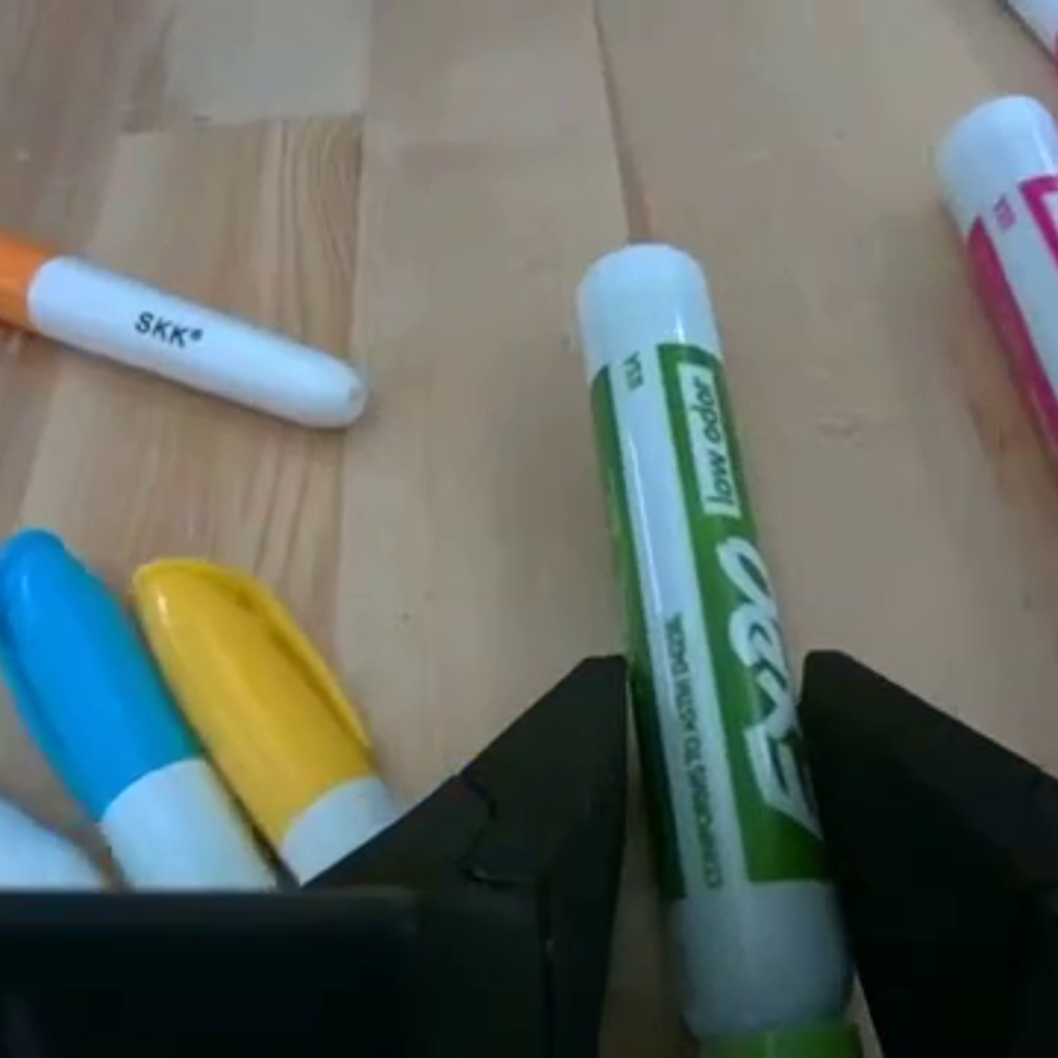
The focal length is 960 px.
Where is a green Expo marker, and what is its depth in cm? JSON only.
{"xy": [750, 897], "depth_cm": 7.6}
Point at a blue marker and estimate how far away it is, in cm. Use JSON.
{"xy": [77, 665], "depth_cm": 8.6}
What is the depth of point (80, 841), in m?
0.086
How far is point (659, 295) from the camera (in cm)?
9.8
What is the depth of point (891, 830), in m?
0.071
